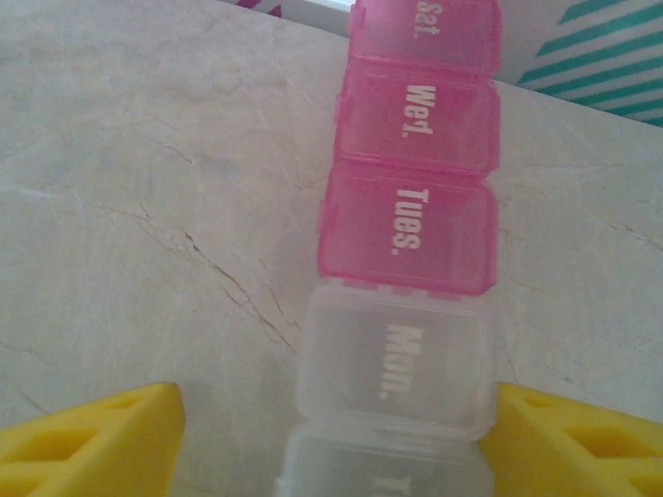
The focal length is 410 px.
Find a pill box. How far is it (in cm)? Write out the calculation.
Pixel: (399, 362)
Opposite edges: (391, 429), (408, 296)
Span in pixels = sqrt((408 - 391)^2 + (429 - 296)^2) = 134 px
True span: about 2.8 cm
Depth = focal length * true span / span in pixels = 410 * 2.8 / 134 = 8.6 cm
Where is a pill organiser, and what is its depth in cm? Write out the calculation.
Pixel: (433, 123)
Opposite edges: (338, 110), (498, 132)
Span in pixels = sqrt((498 - 338)^2 + (132 - 110)^2) = 162 px
True span: about 3.8 cm
Depth = focal length * true span / span in pixels = 410 * 3.8 / 162 = 9.6 cm
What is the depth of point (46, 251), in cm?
11.1
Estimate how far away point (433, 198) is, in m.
0.090
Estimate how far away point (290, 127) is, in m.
0.123
